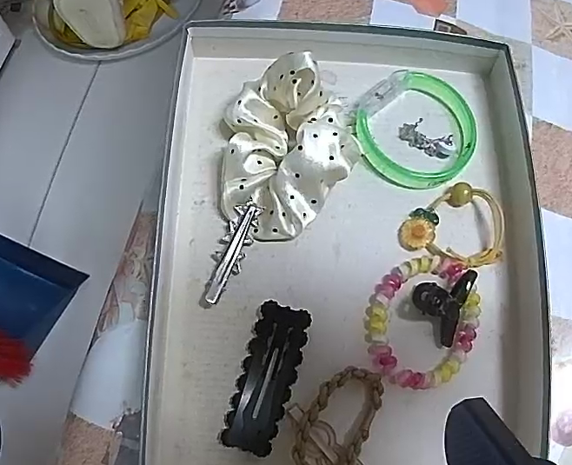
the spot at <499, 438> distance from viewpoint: 9.3 cm.
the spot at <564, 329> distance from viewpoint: 29.5 cm.
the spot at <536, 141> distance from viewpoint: 33.3 cm.
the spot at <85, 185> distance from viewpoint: 92.0 cm.
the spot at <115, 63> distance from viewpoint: 99.8 cm.
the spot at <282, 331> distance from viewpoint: 27.9 cm.
